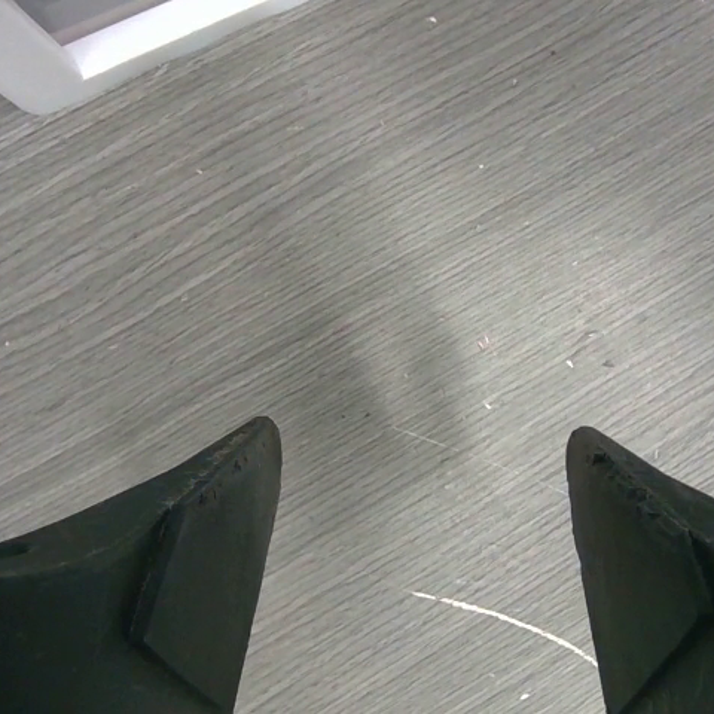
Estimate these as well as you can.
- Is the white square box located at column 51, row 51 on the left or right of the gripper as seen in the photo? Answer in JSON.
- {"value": "left"}
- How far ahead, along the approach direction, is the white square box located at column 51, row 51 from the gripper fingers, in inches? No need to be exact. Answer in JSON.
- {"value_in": 4}
